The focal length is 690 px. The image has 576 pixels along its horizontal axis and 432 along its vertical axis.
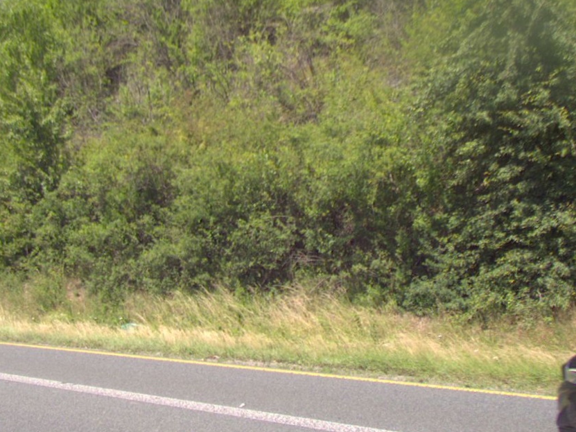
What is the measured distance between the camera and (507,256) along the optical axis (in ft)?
39.9

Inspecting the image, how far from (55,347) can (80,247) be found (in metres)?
5.16

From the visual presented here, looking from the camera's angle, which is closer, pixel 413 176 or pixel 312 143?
pixel 312 143

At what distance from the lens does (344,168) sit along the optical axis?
44.6ft

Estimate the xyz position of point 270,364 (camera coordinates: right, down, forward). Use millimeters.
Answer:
(-272, 2193, 10487)

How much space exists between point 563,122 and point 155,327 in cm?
826

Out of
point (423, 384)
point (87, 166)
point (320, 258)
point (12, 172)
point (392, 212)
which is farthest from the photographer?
point (12, 172)

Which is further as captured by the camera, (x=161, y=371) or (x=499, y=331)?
(x=499, y=331)

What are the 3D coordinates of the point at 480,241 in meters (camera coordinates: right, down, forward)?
(3.16, 0.44, 12.23)

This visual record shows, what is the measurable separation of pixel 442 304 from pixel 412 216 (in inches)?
68.3

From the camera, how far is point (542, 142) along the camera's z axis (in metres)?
11.8

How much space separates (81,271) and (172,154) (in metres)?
4.37

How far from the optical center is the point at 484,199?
1190cm

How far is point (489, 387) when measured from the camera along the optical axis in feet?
28.2

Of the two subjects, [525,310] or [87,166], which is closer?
[525,310]

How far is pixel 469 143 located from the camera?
37.6ft

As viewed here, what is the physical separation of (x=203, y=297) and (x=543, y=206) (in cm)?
703

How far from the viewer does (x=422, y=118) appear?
14.6 metres

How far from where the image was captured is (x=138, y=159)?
1680 cm

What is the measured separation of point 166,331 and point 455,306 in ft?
16.8

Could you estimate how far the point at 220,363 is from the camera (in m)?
10.4

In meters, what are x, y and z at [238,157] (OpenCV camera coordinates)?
(-1.08, -1.22, 14.87)

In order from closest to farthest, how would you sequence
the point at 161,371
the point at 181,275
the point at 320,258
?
the point at 161,371, the point at 320,258, the point at 181,275
